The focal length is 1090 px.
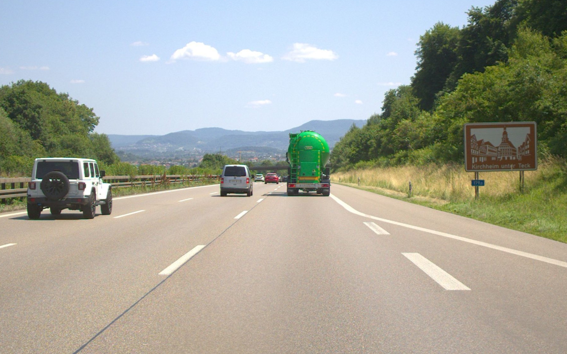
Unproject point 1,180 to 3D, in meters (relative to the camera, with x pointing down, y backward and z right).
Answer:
(0.14, -38.18, -9.91)

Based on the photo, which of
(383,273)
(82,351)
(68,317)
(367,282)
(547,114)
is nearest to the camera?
(82,351)

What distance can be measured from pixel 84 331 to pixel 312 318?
2350mm

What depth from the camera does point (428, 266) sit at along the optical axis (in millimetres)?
17046

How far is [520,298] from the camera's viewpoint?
1296cm

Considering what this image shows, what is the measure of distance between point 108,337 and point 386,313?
314 cm

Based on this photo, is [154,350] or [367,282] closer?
[154,350]

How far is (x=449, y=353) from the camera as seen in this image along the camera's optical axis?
9051mm

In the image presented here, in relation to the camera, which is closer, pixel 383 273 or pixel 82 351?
pixel 82 351

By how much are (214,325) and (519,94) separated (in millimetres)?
54408

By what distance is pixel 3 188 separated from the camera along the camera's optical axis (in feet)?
128

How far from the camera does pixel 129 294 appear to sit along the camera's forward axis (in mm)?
13206

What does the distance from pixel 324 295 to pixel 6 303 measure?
373cm

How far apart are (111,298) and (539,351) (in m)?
5.56

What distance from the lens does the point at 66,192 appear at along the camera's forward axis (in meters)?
29.9

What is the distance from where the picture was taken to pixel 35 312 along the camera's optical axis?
37.7 feet

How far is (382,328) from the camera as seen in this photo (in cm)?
1047

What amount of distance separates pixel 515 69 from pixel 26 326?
211ft

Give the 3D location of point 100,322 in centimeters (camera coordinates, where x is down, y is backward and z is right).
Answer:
(143, -1071, -180)

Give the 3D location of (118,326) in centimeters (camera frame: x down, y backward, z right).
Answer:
(143, -1044, -159)

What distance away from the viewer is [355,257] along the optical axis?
18954mm

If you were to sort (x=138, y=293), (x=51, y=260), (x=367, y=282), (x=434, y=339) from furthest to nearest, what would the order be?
(x=51, y=260)
(x=367, y=282)
(x=138, y=293)
(x=434, y=339)

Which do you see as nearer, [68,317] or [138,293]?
[68,317]
